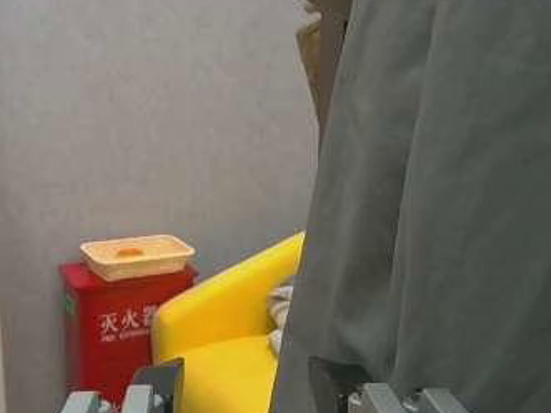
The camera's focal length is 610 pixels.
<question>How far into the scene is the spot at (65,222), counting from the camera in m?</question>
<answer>Roughly 1.75m.</answer>
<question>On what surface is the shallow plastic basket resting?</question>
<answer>The top of a red box</answer>
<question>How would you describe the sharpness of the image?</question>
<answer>Somewhat soft and grainy</answer>
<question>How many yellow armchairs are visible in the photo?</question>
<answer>One armchair</answer>
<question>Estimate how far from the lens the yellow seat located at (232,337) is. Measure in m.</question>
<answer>Roughly 1.70m.</answer>
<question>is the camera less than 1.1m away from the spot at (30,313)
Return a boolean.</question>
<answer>false</answer>
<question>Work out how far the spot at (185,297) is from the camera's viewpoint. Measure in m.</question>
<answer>It's about 1.69m away.</answer>
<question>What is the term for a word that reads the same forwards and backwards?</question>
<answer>Such a word is called a palindrome.</answer>
